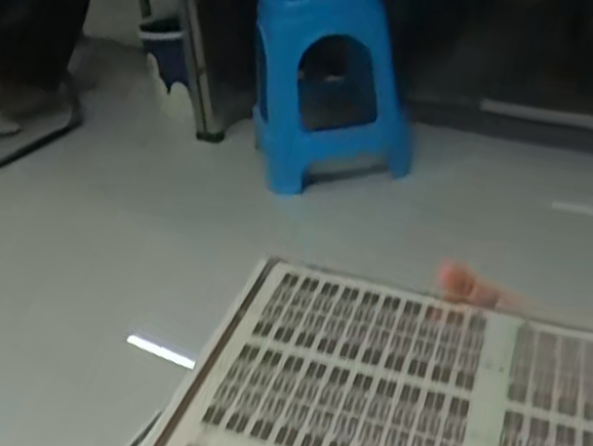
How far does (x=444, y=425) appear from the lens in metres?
0.341

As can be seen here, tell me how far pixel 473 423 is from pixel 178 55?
71.46 inches

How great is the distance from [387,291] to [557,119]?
5.697ft

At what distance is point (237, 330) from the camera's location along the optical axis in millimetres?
391

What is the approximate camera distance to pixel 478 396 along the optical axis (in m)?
0.358

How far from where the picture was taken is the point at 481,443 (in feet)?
1.096

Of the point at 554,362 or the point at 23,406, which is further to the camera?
the point at 23,406

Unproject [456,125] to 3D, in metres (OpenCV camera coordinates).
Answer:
(0.401, -0.244, 1.901)

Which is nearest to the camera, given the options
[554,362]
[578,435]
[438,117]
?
[578,435]

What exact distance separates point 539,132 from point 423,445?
1903 millimetres

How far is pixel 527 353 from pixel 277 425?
131mm

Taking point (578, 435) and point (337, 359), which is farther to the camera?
point (337, 359)

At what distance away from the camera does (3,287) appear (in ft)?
6.590

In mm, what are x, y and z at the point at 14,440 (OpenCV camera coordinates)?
(-782, 602, 2157)

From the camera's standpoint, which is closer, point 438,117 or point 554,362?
point 554,362

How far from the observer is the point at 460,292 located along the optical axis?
0.406 m

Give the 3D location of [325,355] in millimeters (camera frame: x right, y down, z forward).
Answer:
(14, 65, 377)

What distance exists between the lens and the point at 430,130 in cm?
185.2

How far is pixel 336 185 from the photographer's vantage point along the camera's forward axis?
1837 mm

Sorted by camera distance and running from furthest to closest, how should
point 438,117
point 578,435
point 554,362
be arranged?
1. point 438,117
2. point 554,362
3. point 578,435

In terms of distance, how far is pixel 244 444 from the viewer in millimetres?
333

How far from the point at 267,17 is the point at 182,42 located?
0.269m

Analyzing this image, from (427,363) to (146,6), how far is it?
264.1 cm
